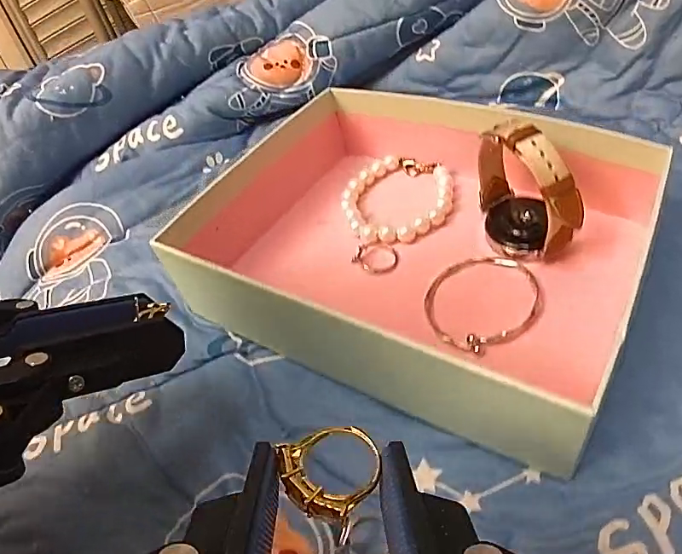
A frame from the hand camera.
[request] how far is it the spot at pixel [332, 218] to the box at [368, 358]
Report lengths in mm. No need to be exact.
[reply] 127 millimetres
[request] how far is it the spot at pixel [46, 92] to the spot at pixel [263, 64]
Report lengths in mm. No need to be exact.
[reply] 165 millimetres
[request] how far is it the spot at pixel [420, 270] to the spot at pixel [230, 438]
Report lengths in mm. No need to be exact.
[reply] 118 millimetres
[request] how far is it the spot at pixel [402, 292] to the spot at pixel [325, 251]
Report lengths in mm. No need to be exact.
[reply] 53 millimetres
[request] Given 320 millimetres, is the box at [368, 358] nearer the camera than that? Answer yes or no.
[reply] yes
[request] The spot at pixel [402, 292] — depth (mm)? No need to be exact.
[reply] 244 millimetres
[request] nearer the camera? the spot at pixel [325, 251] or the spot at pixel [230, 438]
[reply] the spot at pixel [230, 438]
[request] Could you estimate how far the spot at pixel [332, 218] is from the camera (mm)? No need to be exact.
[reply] 293 millimetres
